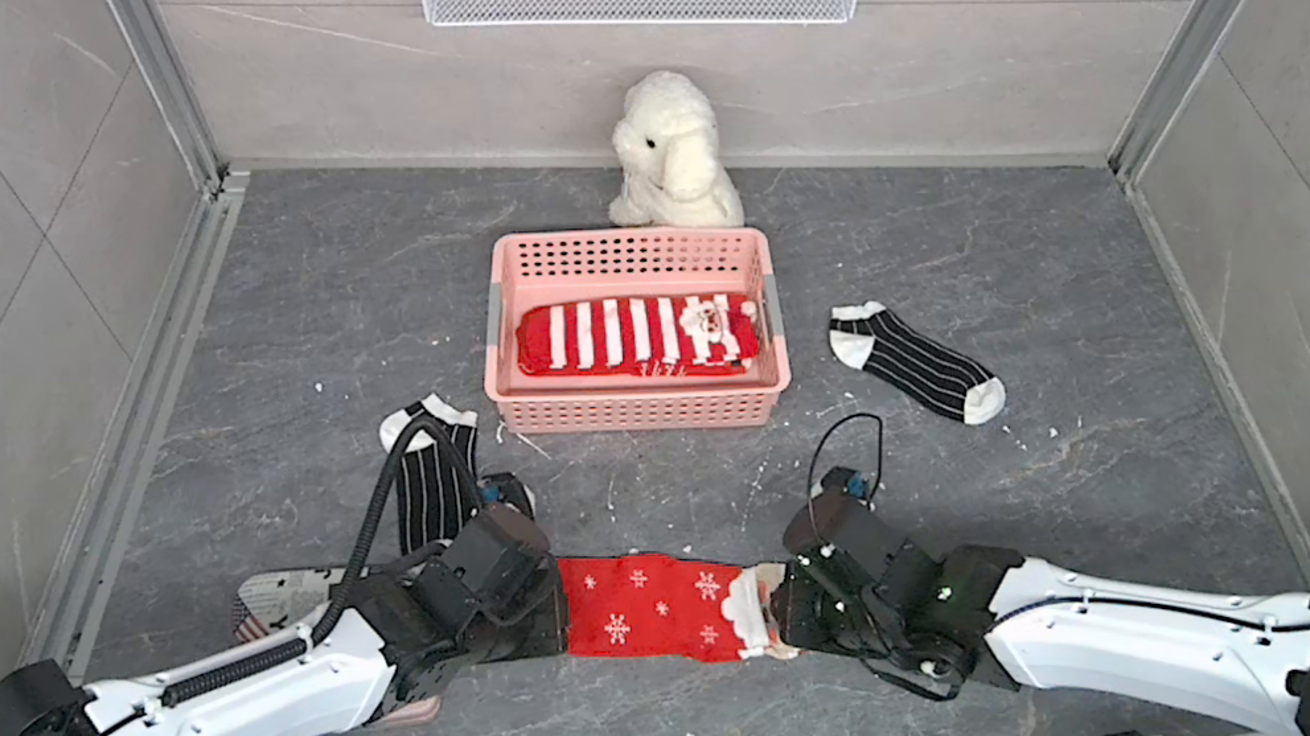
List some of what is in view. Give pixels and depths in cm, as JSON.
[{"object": "red white santa sock", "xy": [636, 336], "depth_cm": 102.2}, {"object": "white plush toy", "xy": [664, 142], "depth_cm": 99.5}]
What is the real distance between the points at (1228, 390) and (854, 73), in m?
0.553
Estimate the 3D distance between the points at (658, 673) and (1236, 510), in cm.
58.6
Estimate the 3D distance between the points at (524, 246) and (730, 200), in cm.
23.5
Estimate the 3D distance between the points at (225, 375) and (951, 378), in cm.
77.9
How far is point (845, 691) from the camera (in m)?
0.833
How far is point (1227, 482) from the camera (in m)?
0.955
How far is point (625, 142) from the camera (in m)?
1.021
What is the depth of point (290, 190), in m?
1.214
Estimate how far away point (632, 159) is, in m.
1.019
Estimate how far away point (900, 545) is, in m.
0.678
